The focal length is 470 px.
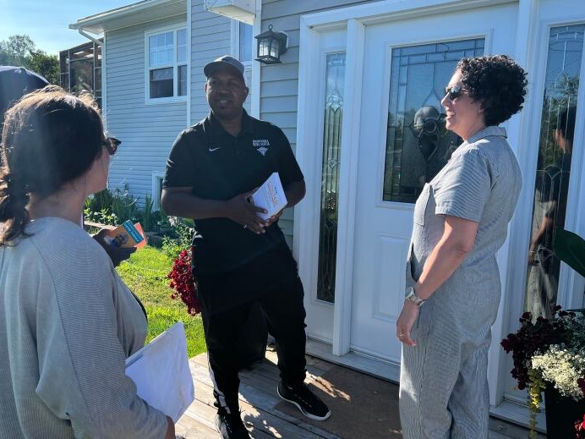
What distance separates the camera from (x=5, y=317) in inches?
39.1

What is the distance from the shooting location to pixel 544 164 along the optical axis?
241 centimetres

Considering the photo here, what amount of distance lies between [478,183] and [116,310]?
1125 millimetres

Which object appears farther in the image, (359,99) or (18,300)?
(359,99)

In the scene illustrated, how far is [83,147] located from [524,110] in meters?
2.21

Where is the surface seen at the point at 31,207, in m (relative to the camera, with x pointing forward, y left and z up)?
(1.02, 0.57, 0.03)

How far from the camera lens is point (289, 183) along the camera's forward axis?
8.40 ft

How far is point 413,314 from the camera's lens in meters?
1.62

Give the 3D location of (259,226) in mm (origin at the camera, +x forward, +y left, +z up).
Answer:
(2188, 153, -32)

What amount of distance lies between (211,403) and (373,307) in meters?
1.20

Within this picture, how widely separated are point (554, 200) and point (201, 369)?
7.75ft

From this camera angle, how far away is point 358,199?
3149mm

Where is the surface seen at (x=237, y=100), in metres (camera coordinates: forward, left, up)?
(2.37, 0.28, 0.60)

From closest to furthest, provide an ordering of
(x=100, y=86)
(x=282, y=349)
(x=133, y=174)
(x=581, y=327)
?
(x=581, y=327), (x=282, y=349), (x=133, y=174), (x=100, y=86)

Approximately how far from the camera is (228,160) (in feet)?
7.73

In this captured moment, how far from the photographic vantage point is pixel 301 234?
3.36 m

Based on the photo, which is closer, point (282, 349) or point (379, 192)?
point (282, 349)

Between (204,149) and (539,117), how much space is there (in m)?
1.73

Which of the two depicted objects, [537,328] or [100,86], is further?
[100,86]

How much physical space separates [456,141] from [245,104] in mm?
5731

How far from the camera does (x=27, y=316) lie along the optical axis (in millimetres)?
949

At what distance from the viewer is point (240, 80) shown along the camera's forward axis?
7.73 ft

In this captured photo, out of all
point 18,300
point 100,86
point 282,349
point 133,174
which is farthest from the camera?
point 100,86
